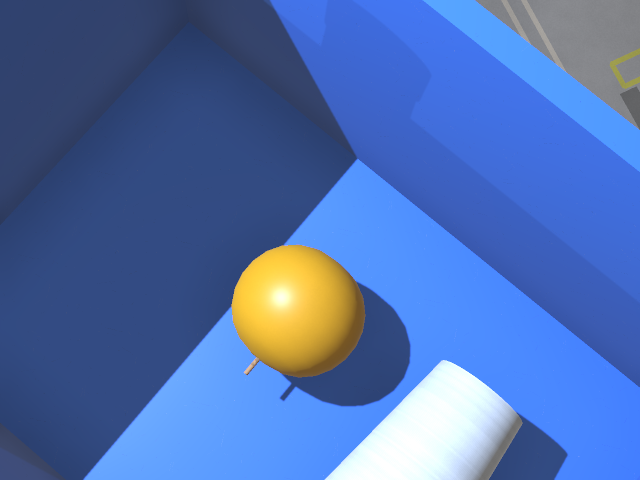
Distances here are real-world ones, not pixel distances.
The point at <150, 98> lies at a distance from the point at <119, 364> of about 0.15 m.
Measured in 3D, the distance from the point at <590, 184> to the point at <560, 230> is 0.06 m.
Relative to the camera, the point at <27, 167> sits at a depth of 0.53 m.
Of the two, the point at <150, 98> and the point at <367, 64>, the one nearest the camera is the point at <367, 64>.
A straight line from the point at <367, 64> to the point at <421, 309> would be 0.17 m long.
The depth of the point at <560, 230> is 0.45 m.
